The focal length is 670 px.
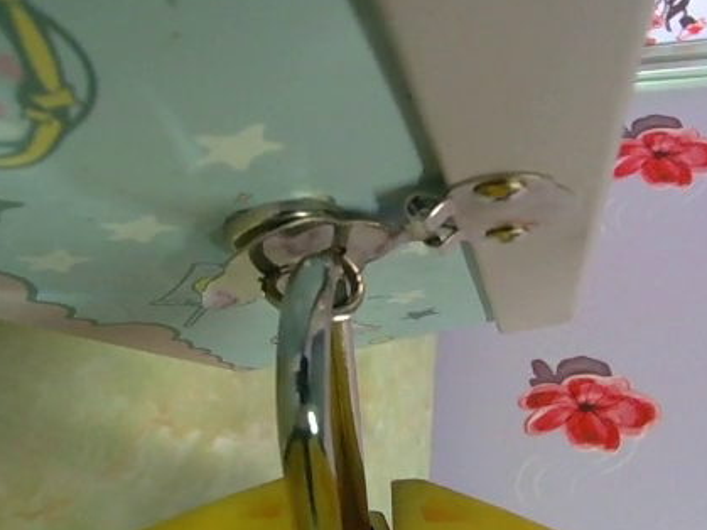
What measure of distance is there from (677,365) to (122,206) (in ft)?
2.112

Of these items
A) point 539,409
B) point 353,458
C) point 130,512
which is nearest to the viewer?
point 353,458

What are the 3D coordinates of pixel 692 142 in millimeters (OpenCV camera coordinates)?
(350, -126, 685)

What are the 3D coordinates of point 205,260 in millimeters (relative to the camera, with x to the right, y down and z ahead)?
(-17, 0, 75)

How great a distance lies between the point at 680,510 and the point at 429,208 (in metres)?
0.608

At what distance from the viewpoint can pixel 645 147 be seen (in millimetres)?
696

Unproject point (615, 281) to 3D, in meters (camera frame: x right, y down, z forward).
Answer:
(0.257, 0.016, 0.653)

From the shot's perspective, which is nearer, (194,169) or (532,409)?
(194,169)

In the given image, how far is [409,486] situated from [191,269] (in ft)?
0.130

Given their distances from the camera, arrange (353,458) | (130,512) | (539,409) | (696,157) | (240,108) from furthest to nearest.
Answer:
(696,157)
(539,409)
(130,512)
(353,458)
(240,108)

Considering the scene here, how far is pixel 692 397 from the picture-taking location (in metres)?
0.598

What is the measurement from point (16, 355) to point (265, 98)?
95mm

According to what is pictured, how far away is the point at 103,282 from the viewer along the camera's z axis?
0.076m

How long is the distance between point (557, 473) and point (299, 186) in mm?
604

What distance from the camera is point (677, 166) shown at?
680mm

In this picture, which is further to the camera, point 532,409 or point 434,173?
point 532,409

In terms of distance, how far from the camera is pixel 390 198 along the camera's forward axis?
0.066m

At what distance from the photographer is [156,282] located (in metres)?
0.079

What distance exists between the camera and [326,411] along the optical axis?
0.206 feet

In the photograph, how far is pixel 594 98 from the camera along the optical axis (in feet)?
0.179

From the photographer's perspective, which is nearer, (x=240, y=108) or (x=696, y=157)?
(x=240, y=108)

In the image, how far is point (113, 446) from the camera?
14.9 cm
